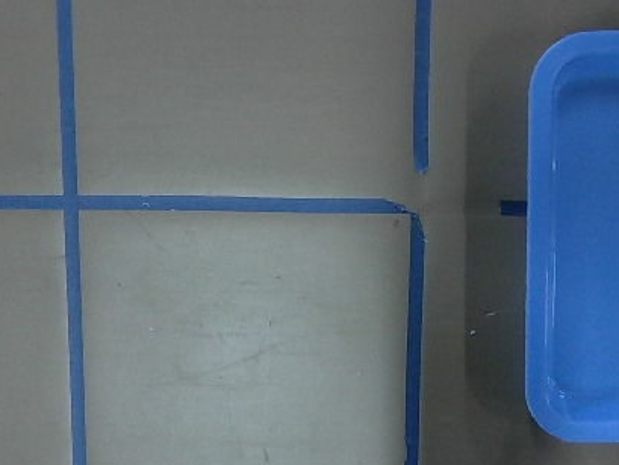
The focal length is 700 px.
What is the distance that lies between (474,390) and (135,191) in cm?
27.4

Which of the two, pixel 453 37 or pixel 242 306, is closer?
pixel 453 37

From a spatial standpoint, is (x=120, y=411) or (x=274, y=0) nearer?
(x=274, y=0)

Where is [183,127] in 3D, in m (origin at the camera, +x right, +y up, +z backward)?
(-0.085, 0.071, -0.487)

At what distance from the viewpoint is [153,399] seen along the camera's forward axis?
0.508m

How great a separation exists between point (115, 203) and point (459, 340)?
257 mm

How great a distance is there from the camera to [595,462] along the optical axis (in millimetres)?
483

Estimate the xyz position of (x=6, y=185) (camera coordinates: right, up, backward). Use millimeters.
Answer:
(-208, 32, -502)

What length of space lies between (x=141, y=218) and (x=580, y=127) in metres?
0.305

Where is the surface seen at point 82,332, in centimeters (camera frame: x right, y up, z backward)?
(-16.0, -7.1, -50.7)

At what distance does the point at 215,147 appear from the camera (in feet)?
1.596

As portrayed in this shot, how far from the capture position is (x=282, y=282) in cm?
49.1

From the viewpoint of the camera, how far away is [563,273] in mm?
471

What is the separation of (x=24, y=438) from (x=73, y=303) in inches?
4.23

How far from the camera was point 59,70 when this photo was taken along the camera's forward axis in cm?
49.0

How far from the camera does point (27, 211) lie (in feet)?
1.647

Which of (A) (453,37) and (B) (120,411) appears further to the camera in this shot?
(B) (120,411)

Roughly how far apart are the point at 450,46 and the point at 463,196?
100 mm

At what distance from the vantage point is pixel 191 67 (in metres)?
0.482

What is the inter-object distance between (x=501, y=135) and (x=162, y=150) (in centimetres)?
23.0

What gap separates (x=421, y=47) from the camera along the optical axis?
46.7 centimetres
